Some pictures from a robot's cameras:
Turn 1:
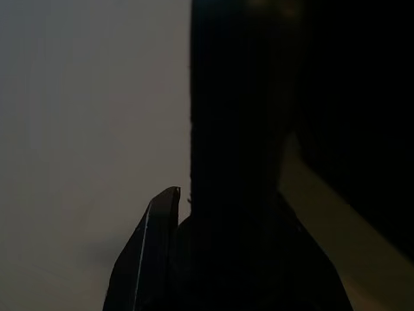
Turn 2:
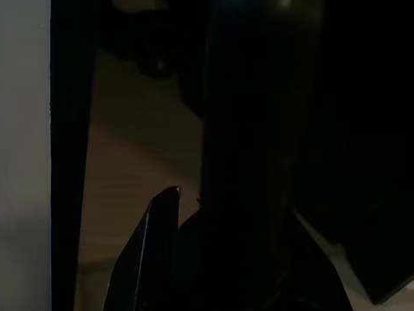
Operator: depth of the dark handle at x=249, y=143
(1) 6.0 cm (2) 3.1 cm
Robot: (1)
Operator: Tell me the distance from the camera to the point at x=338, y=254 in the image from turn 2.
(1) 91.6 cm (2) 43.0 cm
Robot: (1)
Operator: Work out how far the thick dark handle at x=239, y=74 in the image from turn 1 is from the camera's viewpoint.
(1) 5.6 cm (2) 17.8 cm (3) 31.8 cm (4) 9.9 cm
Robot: (1)
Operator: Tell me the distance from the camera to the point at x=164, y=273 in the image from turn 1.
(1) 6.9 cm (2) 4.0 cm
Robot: (1)
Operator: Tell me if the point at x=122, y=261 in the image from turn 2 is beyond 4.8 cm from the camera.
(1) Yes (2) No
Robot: (1)
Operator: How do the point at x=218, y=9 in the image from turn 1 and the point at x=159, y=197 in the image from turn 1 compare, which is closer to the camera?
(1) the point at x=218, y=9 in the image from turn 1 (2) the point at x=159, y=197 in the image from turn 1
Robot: (1)
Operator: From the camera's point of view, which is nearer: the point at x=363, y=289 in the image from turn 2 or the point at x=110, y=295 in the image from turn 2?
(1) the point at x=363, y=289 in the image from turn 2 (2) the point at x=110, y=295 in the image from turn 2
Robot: (2)
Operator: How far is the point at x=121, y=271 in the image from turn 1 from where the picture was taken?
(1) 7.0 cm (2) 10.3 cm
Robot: (1)
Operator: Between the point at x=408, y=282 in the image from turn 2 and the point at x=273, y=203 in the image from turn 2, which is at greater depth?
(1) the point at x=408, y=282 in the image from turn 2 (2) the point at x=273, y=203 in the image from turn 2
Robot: (1)
